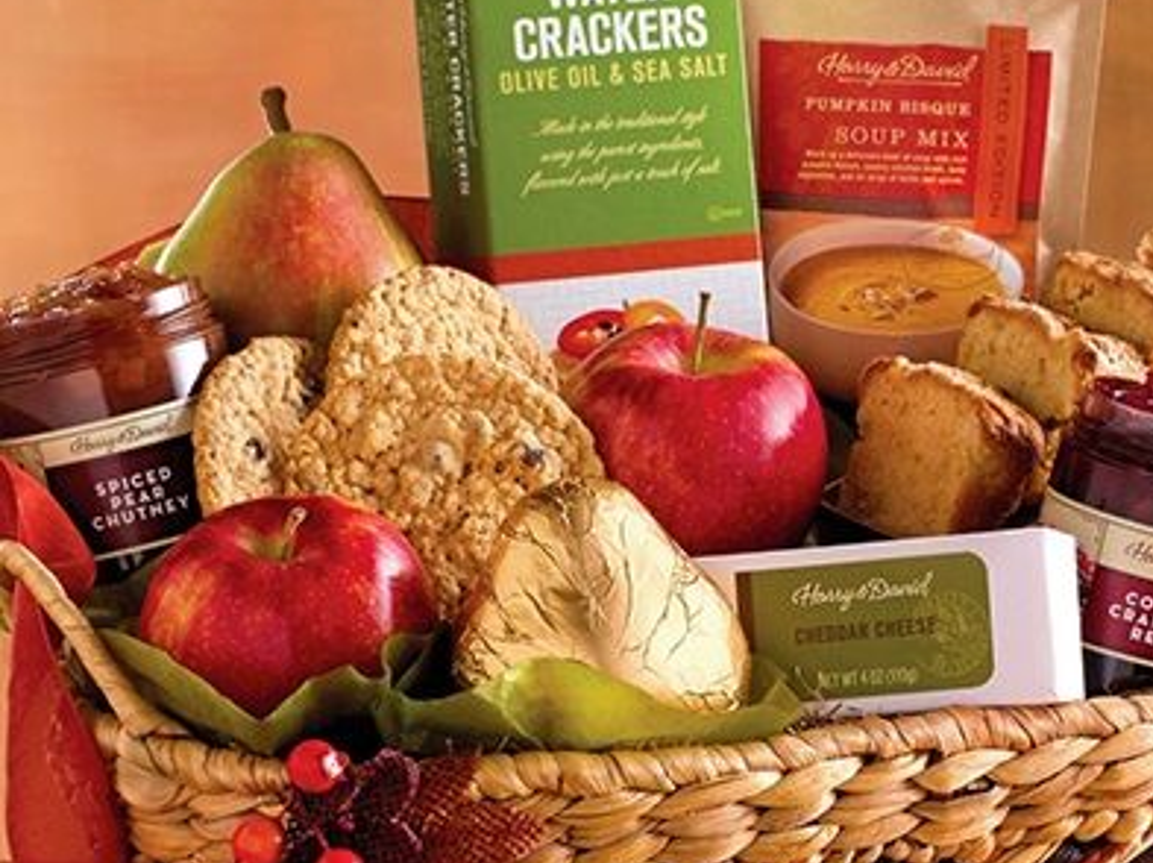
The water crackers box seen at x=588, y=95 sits 1.57m from the camera.
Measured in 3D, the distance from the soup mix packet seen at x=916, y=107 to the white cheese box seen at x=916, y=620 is 0.32m.
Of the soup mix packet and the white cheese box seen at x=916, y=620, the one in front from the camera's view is the white cheese box.
